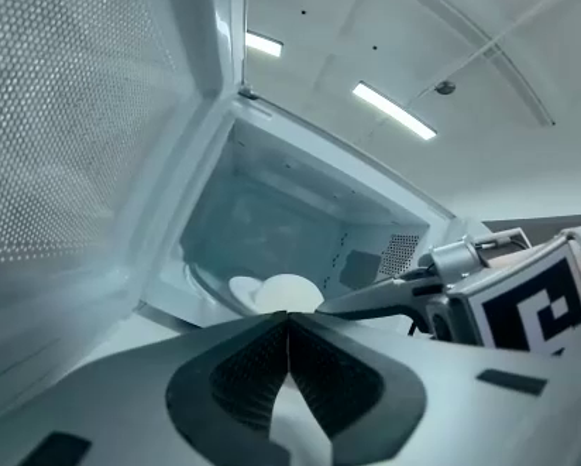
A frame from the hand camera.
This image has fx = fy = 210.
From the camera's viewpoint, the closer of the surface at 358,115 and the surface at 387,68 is the surface at 387,68.
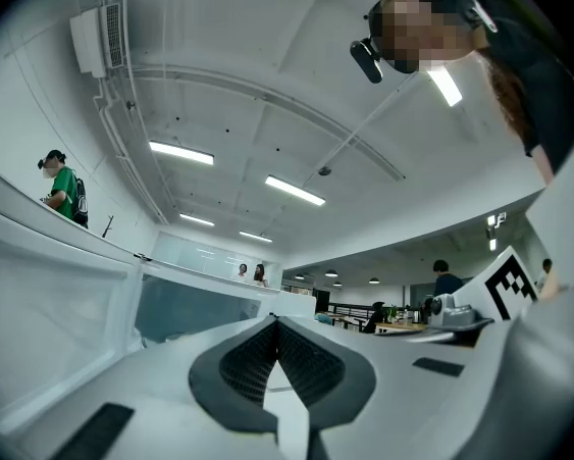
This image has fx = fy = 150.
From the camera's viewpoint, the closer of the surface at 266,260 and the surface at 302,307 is the surface at 302,307.
